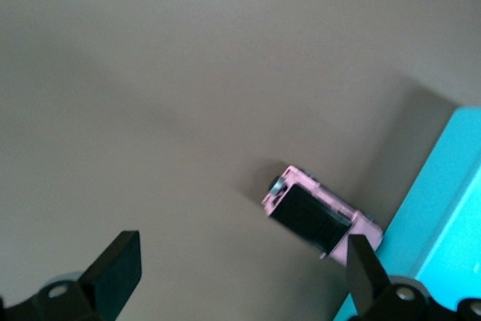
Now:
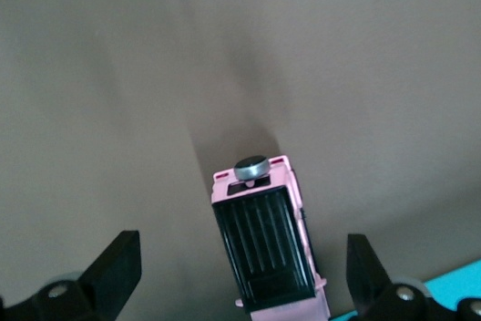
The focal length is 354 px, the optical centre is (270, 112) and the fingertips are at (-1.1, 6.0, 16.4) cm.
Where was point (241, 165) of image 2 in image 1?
[271, 187]
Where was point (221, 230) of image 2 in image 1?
[283, 224]
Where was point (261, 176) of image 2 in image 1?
[283, 185]
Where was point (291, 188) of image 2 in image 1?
[302, 180]
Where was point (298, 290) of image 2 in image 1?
[340, 227]
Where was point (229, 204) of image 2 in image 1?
[277, 211]
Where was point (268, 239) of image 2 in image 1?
[307, 213]
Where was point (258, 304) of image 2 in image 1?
[328, 247]
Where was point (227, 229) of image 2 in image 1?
[285, 223]
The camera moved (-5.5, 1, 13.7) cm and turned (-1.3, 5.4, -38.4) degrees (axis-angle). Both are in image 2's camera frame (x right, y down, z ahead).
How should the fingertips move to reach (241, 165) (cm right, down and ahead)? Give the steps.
Match in image 1: (271, 187)
Lens distortion: small
With the camera's turn undone = (271, 187) rotated by (1.3, -5.4, 38.4) degrees = (195, 153)
Disparity in x = 195 - 241 = -46 px
Pixels from centre = 195 - 270 = -75 px
Depth = (focal length * move right - pixels from centre * move ahead) / disparity = (354 * (-5.5) - (-75) * 13.7) / (-46) = (-1947 - (-1027.5)) / (-46) = -919.5 / (-46) = 20.0 cm
Right of the camera = (x - centre x) * depth / focal length = (241 - 270) * 20.0 / 354 = -1.6 cm
Down from the camera = (y - centre y) * depth / focal length = (165 - 112) * 20.0 / 354 = 3.0 cm
From the fingertips = (right, down, depth) - fingertips = (-1.6, 3.0, 20.0) - (-1.1, 6.0, 16.4) = (-0.5, -3.0, 3.6) cm
If I closed now, would that point be between the fingertips? no
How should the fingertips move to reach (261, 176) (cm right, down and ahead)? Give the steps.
Match in image 1: (283, 185)
Lens distortion: small
With the camera's turn undone = (283, 185) rotated by (1.3, -5.4, 38.4) degrees = (206, 159)
Disparity in x = 206 - 261 = -55 px
Pixels from centre = 206 - 270 = -64 px
Depth = (focal length * move right - pixels from centre * move ahead) / disparity = (354 * (-5.5) - (-64) * 13.7) / (-55) = (-1947 - (-876.8)) / (-55) = -1070.2 / (-55) = 19.5 cm
Right of the camera = (x - centre x) * depth / focal length = (261 - 270) * 19.5 / 354 = -0.5 cm
Down from the camera = (y - centre y) * depth / focal length = (176 - 112) * 19.5 / 354 = 3.5 cm
From the fingertips = (right, down, depth) - fingertips = (-0.5, 3.5, 19.5) - (-1.1, 6.0, 16.4) = (0.6, -2.5, 3.1) cm
If I closed now, would that point be between the fingertips? no
